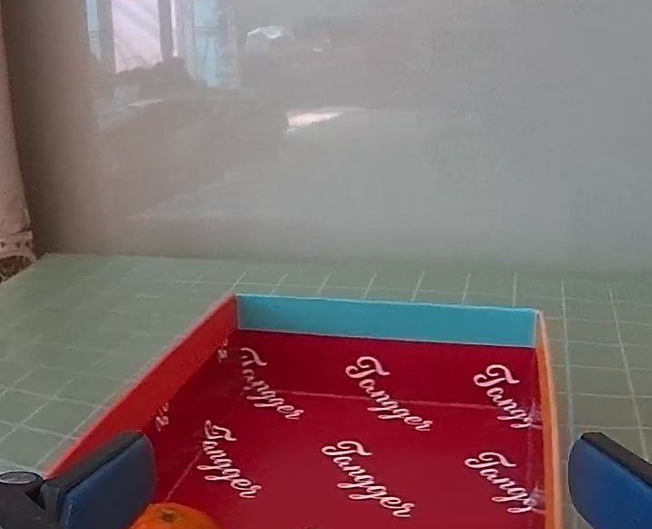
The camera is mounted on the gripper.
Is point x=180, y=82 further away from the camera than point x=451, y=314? Yes
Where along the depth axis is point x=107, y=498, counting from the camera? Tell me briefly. From where the picture was taken, point x=107, y=498 is about 0.109 metres away.
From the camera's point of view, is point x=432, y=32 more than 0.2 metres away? Yes
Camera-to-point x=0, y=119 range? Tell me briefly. Seen from the camera, point x=0, y=119 lies at a depth of 0.645 metres.
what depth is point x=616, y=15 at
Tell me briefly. In this image, the depth of point x=616, y=15 is roughly 0.495 metres.
